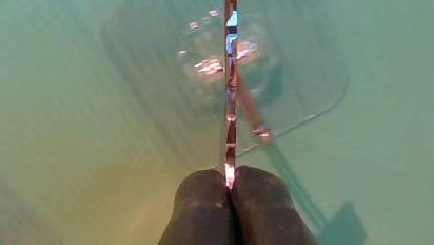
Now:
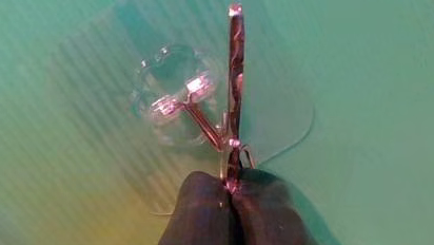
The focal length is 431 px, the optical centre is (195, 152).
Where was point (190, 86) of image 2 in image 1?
moved
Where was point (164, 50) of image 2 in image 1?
moved
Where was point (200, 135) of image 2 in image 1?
moved
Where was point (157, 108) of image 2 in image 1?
moved
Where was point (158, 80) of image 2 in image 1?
moved
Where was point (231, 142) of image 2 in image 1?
moved
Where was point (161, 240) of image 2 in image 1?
on the gripper
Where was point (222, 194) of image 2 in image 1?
on the gripper
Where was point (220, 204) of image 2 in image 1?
on the gripper
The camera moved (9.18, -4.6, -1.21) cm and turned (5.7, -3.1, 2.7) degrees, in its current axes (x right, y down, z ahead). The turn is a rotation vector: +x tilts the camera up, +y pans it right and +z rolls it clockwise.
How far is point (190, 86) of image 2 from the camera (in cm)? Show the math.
In image 1: it moved, so can't triangulate
Depth by eye ~ 10.7 cm
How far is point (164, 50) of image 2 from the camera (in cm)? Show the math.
In image 1: it moved, so can't triangulate
Depth by eye ~ 10.3 cm
